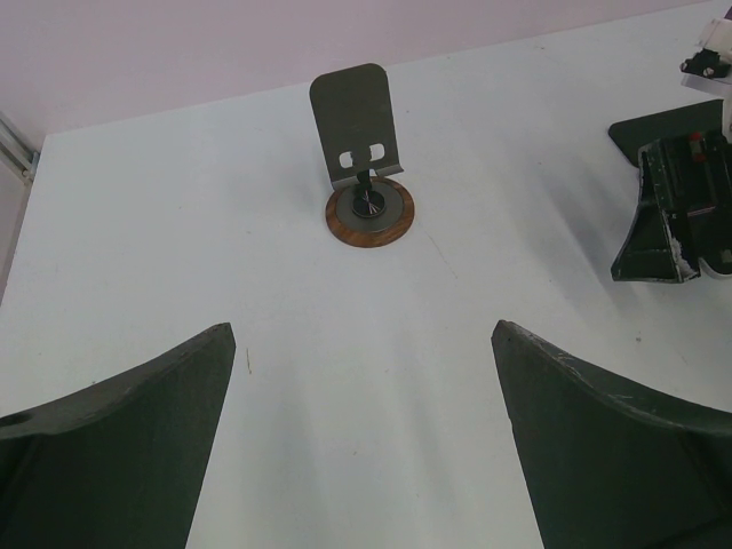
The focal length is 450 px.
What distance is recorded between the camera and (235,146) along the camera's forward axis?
56.0 centimetres

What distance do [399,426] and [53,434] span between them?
1.043 ft

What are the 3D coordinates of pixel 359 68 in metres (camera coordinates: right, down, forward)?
(-0.008, -0.172, 0.364)

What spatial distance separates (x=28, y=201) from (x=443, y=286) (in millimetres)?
528

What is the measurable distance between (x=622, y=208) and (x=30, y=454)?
0.513 metres

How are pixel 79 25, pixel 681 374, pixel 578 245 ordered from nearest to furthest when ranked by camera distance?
pixel 681 374
pixel 578 245
pixel 79 25

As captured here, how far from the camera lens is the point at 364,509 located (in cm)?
33.0

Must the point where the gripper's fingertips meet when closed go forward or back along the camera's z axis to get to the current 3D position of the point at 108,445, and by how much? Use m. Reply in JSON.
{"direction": "back", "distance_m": 0.071}

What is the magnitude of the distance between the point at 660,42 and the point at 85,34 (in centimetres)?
72.5

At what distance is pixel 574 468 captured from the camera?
0.311ft

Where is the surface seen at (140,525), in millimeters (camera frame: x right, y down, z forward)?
(-46, 50, 89)

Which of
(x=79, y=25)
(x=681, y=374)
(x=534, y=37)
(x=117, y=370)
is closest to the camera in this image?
(x=681, y=374)

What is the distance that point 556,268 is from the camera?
0.428m

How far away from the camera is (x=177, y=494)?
0.106m

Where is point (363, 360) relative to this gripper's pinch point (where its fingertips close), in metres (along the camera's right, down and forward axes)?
(-0.004, 0.055, 0.244)

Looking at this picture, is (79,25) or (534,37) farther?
(534,37)

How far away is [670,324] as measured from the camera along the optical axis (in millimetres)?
388

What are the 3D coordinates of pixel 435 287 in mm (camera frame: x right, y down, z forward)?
(62, 9, 427)

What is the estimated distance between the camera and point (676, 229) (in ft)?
1.030

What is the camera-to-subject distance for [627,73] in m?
0.574

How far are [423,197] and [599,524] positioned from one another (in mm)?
428

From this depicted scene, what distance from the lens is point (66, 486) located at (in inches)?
2.69

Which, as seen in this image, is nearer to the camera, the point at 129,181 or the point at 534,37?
the point at 129,181

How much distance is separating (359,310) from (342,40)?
0.365 metres

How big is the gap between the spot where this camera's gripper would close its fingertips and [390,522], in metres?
0.237

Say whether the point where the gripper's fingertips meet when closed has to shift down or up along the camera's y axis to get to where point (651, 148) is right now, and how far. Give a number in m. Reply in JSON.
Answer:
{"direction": "up", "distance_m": 0.110}

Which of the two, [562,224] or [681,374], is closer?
[681,374]
